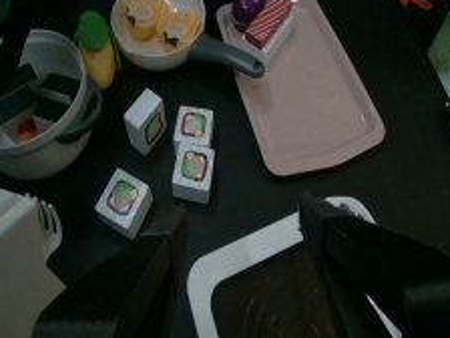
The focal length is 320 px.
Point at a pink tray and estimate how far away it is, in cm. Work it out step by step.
Position in the image: (320, 97)
Opposite edges: (241, 98), (349, 60)
Span in pixels = sqrt((349 - 241)^2 + (98 - 60)^2) = 114 px
Real span: about 16.1 cm
Depth = focal length * real span / span in pixels = 320 * 16.1 / 114 = 45.2 cm
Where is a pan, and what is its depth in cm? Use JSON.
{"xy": [161, 17], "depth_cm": 43.3}
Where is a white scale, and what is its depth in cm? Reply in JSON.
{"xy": [284, 318], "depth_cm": 30.4}
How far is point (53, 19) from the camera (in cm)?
44.3
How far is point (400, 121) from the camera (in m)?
0.420
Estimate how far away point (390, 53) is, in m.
0.472
